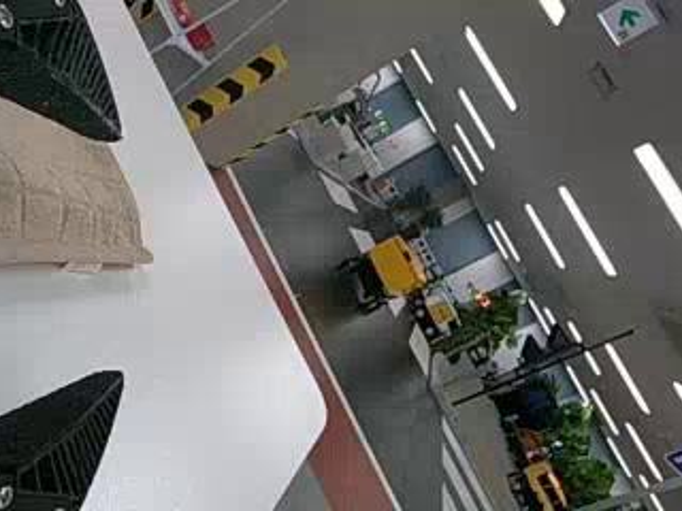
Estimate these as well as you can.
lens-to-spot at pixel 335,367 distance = 333 cm
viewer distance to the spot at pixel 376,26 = 240 cm
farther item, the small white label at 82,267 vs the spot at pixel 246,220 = the spot at pixel 246,220
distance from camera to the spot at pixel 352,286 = 514 cm
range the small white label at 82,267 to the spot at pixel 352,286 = 487 cm
